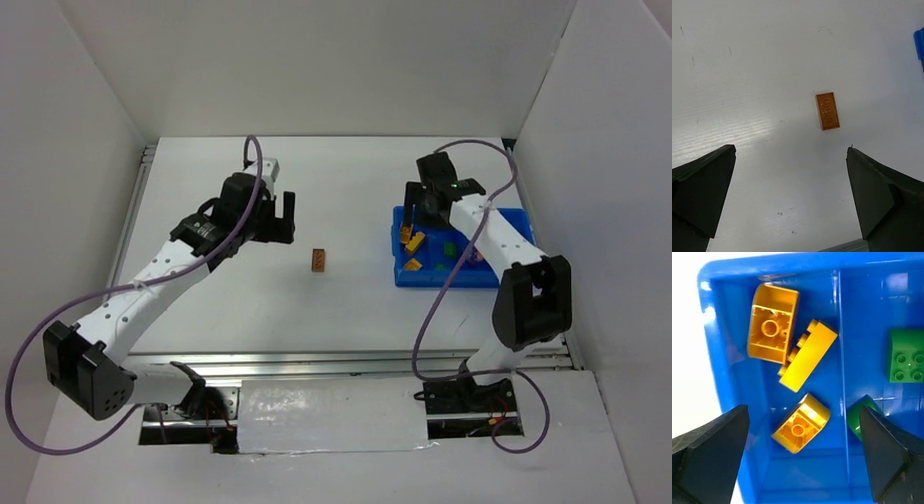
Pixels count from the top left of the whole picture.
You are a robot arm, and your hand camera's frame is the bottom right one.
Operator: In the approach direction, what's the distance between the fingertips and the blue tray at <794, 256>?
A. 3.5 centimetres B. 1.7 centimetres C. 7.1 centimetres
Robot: C.
